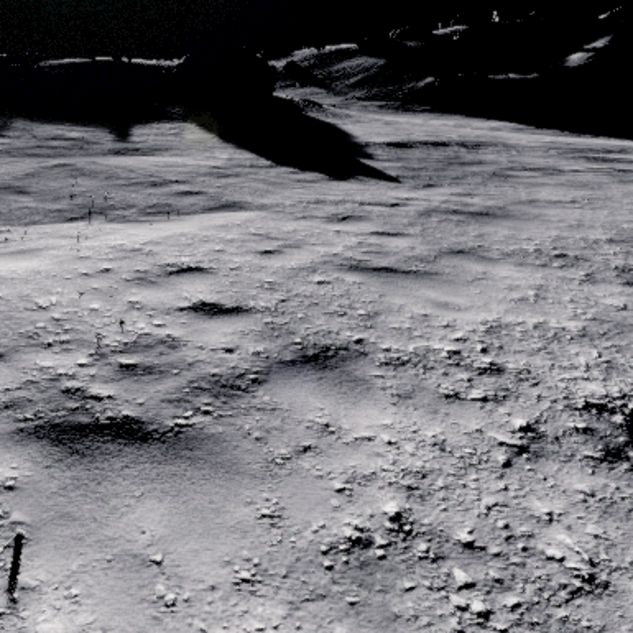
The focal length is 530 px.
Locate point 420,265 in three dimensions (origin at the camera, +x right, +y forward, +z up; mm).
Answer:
(1264, 6867, 686)

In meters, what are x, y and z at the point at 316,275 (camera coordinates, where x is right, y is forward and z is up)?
(-0.03, 6.05, 0.50)

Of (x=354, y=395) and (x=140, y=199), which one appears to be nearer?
(x=354, y=395)

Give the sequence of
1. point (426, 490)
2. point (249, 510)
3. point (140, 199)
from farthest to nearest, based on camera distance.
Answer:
point (140, 199)
point (426, 490)
point (249, 510)

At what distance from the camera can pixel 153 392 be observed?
355 centimetres

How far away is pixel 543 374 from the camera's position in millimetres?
4520

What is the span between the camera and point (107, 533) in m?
2.50

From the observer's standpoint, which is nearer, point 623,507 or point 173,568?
point 173,568

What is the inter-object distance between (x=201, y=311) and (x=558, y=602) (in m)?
3.23

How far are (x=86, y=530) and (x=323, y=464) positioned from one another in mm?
1305

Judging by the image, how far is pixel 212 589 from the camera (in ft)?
7.75

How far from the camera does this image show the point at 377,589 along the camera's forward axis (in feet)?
8.28

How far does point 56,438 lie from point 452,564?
2.15 m

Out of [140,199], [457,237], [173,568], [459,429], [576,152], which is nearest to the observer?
[173,568]

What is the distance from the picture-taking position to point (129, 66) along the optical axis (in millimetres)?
26417

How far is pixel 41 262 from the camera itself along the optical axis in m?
5.40

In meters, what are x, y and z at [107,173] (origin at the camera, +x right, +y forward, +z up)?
(-4.73, 11.05, 3.23)

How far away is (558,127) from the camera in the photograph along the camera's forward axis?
4964 cm

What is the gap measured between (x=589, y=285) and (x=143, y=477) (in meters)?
5.82

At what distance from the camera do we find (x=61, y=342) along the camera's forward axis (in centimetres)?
392

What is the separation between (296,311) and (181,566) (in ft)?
9.54

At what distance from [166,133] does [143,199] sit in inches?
375

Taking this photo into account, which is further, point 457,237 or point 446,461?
point 457,237
